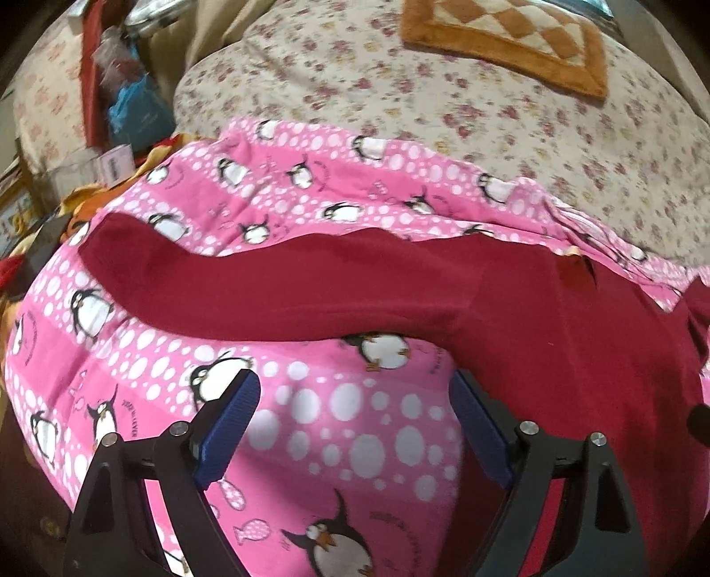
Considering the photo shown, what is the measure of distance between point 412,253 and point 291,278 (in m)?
0.110

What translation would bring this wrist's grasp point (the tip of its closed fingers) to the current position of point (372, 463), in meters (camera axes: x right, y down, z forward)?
(0.010, 0.053, -0.004)

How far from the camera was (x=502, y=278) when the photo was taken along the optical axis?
0.236 metres

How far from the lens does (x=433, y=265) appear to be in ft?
0.777

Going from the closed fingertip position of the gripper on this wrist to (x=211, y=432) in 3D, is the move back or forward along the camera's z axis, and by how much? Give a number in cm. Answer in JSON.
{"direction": "back", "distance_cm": 6.1}

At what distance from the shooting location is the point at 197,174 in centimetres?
31.4

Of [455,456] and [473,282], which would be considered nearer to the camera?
[455,456]

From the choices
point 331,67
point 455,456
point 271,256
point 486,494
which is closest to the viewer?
point 486,494

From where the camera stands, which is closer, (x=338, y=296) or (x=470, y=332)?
(x=470, y=332)

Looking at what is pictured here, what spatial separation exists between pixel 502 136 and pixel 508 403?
395 millimetres

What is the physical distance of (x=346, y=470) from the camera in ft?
0.408

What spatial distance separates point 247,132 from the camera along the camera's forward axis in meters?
0.401

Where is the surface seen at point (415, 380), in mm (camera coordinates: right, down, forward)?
(39, 52, 165)

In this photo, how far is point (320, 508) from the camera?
0.110 meters

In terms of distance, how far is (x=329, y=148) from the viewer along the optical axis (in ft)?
1.231

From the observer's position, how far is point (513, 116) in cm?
31.4

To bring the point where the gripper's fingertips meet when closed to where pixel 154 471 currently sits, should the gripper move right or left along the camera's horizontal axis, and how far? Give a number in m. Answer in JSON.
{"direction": "left", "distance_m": 0.060}

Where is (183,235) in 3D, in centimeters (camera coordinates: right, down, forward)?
(-20.6, -7.6, 27.5)

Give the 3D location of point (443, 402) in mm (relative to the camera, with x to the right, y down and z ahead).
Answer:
(54, 64, 152)

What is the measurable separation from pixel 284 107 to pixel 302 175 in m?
0.168

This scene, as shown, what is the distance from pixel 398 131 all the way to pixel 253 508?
0.477 meters

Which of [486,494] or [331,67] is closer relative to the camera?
[486,494]

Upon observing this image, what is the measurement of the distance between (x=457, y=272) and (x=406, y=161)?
20.9 centimetres

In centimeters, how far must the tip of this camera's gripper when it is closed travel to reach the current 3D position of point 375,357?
5.1

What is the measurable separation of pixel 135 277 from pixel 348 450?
25.7 cm

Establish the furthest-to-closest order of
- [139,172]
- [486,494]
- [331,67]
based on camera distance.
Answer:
[331,67] > [139,172] > [486,494]

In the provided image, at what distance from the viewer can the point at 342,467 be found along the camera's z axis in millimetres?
126
